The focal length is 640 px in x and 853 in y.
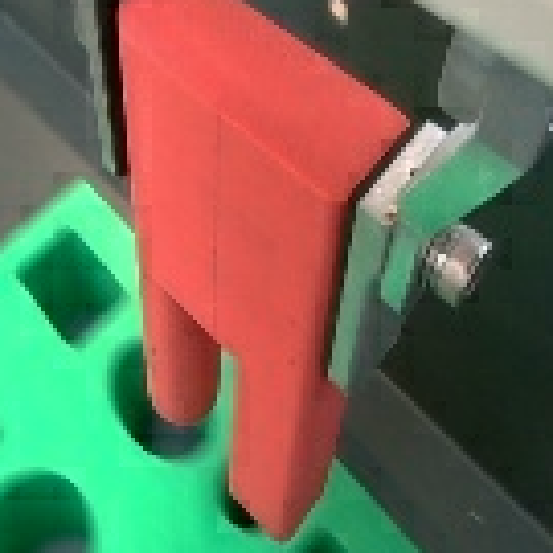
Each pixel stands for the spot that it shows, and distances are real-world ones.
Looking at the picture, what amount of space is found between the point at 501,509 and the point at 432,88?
14.8 cm

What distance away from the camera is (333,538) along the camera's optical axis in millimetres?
245

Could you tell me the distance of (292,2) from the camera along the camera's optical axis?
1.054 feet

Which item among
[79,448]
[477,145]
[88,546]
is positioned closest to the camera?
[477,145]

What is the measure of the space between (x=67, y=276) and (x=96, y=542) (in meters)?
0.135

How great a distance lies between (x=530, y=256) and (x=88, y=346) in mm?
192

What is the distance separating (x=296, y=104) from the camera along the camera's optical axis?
0.121 meters

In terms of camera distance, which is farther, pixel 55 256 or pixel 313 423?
pixel 55 256

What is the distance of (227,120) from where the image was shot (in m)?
0.120

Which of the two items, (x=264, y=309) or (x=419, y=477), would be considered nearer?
(x=264, y=309)

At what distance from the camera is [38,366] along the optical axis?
0.283m

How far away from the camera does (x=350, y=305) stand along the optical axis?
0.400 feet

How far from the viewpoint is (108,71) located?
139mm

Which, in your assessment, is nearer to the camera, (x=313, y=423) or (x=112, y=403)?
(x=313, y=423)

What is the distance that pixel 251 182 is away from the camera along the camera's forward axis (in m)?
0.122

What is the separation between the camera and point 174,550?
24.0cm

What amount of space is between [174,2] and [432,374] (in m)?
0.226

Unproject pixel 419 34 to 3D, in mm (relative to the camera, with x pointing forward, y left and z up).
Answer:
(279, -58, 74)

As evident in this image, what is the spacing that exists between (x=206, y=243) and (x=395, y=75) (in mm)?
176

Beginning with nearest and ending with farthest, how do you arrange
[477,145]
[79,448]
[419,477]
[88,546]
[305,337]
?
[477,145] < [305,337] < [79,448] < [88,546] < [419,477]

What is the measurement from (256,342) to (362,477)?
0.611 ft

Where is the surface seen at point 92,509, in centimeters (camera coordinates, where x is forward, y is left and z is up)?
(24.8, 7.5, -7.1)

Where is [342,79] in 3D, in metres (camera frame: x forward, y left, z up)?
(0.125, -0.012, 0.027)
